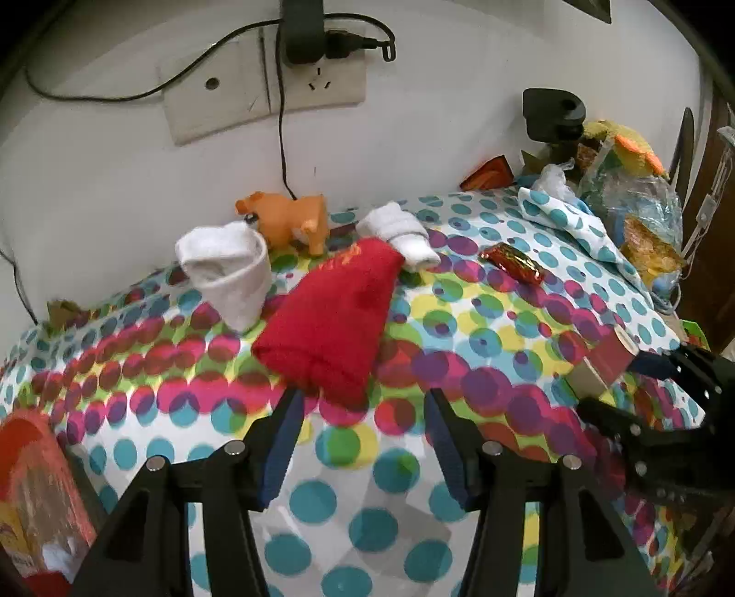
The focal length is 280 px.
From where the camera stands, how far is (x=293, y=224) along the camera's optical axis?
0.21 m

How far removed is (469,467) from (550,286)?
0.692 ft

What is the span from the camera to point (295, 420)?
104 millimetres

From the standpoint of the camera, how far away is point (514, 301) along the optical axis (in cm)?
20.0

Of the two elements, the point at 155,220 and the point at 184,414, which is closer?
the point at 184,414

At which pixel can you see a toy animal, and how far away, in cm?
(286,216), 20.9 cm

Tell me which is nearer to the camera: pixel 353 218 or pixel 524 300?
pixel 524 300

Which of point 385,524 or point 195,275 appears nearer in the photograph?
point 385,524

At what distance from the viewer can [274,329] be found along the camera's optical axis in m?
0.14

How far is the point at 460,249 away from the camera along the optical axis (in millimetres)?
241

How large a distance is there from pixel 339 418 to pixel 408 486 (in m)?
0.05

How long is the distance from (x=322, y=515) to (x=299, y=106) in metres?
0.29

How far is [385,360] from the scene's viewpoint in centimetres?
17.3

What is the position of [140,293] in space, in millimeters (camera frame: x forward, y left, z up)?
(218, 223, 23)

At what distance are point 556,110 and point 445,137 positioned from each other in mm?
145

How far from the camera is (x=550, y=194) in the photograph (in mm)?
260

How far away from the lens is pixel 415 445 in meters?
0.14

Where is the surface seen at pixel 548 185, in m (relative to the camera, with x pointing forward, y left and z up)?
(0.258, -0.223, 0.158)
